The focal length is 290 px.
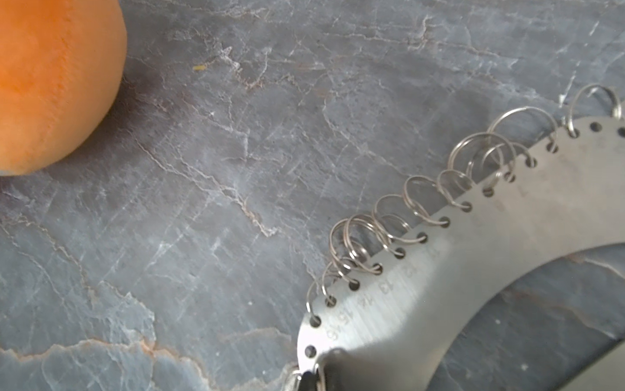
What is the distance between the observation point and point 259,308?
117 millimetres

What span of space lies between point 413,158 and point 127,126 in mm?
156

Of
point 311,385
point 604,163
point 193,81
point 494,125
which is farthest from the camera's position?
point 193,81

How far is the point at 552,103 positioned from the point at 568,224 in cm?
5.4

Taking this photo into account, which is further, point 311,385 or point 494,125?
point 494,125

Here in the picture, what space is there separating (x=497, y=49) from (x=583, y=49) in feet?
0.118

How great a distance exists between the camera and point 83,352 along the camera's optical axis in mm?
125

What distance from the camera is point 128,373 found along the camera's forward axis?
118mm

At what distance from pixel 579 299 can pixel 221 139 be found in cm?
16.4

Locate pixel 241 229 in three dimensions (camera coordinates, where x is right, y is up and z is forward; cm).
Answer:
(-3.2, -1.5, 13.2)

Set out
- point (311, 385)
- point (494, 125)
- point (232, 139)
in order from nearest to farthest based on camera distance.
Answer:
point (311, 385), point (494, 125), point (232, 139)

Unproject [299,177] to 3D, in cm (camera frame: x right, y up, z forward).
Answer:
(-0.6, 0.7, 13.7)

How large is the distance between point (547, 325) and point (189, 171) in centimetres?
16.3

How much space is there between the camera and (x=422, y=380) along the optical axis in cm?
9.3

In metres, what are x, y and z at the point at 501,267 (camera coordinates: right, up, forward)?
(0.068, -0.025, 0.100)

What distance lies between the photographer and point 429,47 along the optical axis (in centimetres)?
15.1

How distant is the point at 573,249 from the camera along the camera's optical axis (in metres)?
0.098

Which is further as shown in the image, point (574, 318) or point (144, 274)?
point (144, 274)

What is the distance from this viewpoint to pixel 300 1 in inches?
7.21

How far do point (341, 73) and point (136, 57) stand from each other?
13.1 cm

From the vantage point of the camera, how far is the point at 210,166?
0.490ft

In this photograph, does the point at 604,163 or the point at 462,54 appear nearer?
the point at 604,163

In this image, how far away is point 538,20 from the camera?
144 mm
